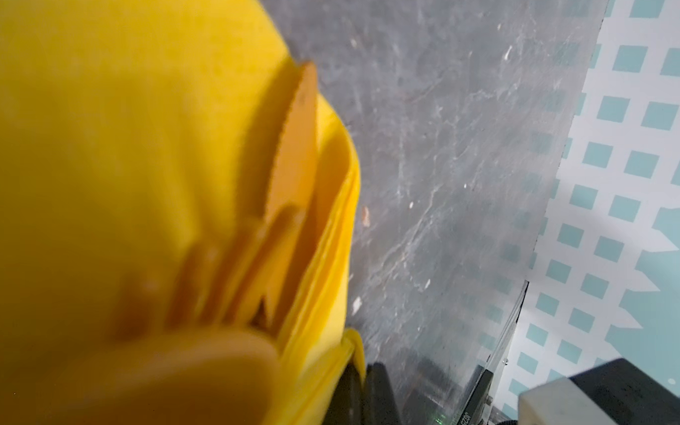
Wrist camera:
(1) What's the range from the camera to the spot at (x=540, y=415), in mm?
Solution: Around 110 mm.
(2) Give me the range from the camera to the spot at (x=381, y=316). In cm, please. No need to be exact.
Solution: Around 11 cm.
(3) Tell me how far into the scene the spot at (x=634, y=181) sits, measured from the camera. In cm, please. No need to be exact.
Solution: Around 43 cm.
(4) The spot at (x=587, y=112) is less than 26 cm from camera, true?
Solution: No.
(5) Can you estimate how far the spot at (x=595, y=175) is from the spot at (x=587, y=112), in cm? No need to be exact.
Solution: Around 8 cm.
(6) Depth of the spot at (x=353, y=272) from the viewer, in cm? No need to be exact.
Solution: Around 9 cm.
